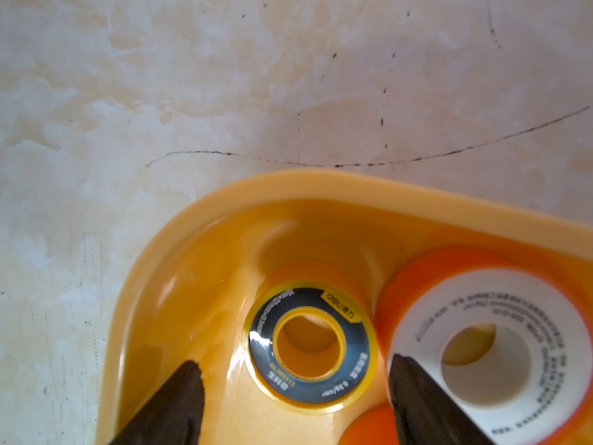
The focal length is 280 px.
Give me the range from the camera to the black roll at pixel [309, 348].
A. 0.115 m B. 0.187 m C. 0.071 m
A.
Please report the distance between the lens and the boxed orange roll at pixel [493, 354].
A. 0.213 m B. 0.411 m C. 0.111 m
C.
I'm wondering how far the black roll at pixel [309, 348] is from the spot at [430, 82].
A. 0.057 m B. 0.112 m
B.
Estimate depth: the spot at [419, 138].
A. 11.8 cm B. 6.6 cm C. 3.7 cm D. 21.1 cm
A.
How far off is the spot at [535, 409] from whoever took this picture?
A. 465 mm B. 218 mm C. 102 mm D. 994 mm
C.
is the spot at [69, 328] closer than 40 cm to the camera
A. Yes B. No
A.
